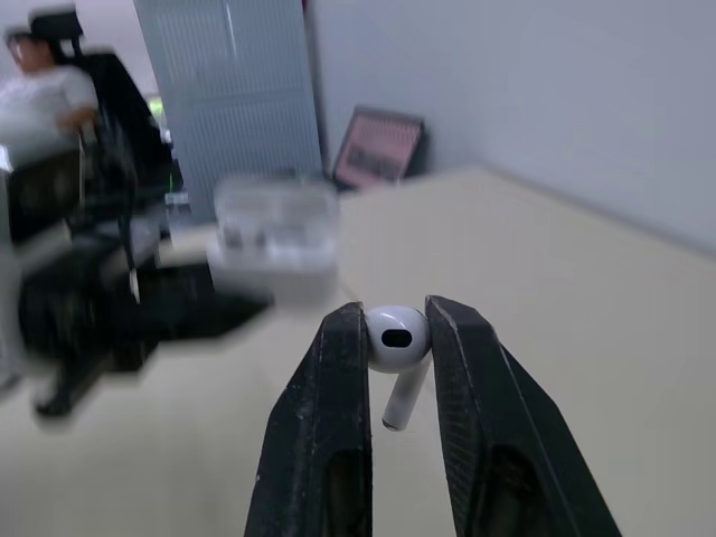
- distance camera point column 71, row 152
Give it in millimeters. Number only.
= 190
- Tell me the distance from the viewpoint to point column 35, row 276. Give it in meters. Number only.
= 0.177
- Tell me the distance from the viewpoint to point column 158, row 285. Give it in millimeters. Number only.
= 198
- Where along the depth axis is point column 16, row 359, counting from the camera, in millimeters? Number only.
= 173
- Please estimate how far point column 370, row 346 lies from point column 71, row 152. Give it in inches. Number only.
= 7.0
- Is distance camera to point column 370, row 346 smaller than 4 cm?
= No.
